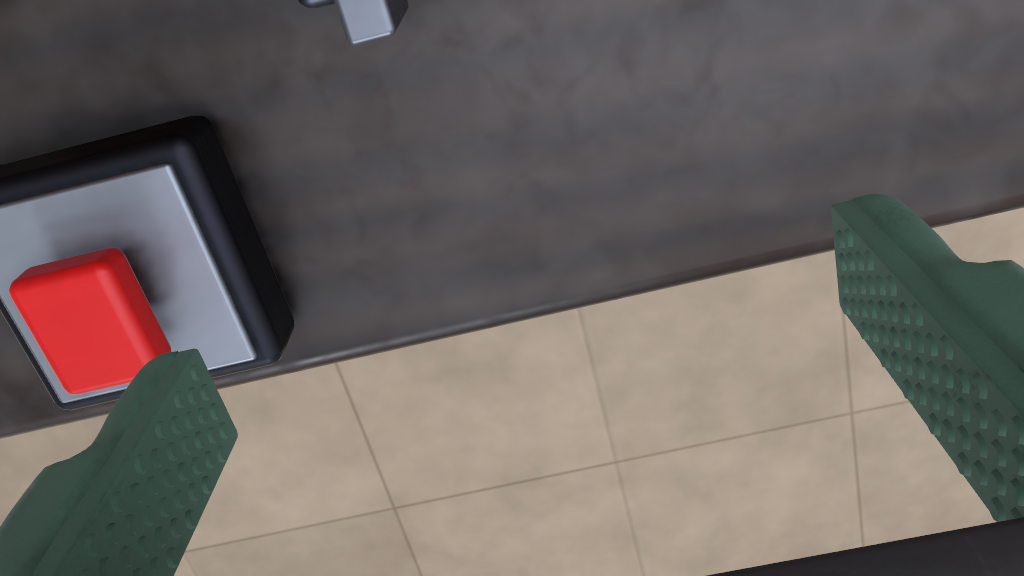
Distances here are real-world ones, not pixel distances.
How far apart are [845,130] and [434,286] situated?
23.3 centimetres

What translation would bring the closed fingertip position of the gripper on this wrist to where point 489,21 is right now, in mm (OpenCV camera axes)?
(-11, -136, 269)

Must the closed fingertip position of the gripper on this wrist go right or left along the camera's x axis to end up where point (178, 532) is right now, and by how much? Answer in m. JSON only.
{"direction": "left", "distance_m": 0.052}

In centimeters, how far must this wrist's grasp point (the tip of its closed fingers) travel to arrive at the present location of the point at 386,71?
30.8

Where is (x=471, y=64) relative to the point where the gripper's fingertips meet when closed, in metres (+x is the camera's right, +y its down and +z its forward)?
(-0.021, -0.117, 0.278)

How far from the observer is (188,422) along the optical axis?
0.14 metres

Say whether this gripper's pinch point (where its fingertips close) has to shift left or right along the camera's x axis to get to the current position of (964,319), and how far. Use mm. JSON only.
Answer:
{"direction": "right", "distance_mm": 54}

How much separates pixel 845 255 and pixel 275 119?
35.9cm

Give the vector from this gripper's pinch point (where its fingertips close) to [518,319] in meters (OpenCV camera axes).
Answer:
(0.003, 0.011, 0.349)

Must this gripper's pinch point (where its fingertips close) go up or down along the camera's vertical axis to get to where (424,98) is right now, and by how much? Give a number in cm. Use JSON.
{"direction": "up", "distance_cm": 10.2}

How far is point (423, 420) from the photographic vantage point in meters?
1.45

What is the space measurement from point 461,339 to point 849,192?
96.1 cm

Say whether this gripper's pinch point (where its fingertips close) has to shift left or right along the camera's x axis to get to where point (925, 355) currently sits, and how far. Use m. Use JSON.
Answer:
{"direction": "right", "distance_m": 0.053}

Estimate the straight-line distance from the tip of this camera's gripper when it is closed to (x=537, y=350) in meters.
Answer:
1.24

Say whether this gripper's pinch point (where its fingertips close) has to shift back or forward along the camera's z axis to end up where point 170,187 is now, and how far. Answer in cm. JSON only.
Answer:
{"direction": "forward", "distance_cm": 25.2}

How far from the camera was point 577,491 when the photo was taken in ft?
5.00

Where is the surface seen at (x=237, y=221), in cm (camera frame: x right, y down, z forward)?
(-13.8, -3.3, 43.8)

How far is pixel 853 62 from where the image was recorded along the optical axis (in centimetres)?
43.3

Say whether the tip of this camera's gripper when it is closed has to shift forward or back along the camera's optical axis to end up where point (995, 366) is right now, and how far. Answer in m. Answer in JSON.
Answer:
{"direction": "back", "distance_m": 0.056}

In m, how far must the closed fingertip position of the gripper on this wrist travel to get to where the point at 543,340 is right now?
1.23
